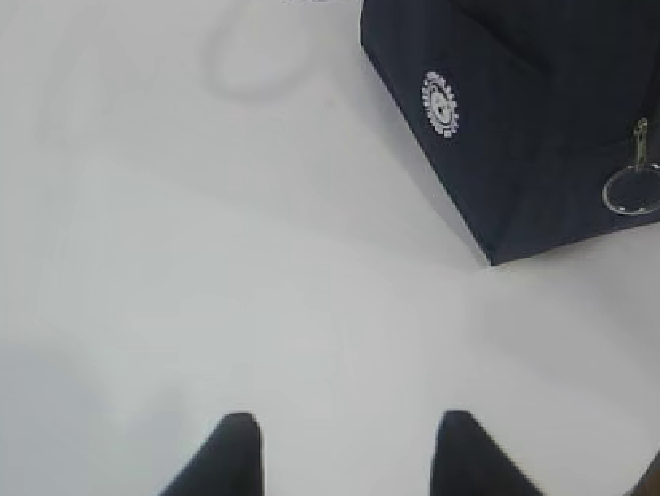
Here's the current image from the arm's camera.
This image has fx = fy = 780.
[INFO] the lunch bag located at (571, 61) depth from viewpoint: 32.0 cm
[INFO] distance from camera to the spot at (106, 344): 42.0 cm
[INFO] viewer distance to the spot at (462, 268): 42.2 cm
[INFO] the spot at (117, 375) depth value: 40.8 cm
[INFO] d(the lunch bag located at (571, 61), the spot at (117, 375)): 26.6 cm
[INFO] Distance (the spot at (198, 394), the spot at (184, 436)): 2.2 cm
[INFO] sensor-to-spot at (198, 394) distance: 39.6 cm
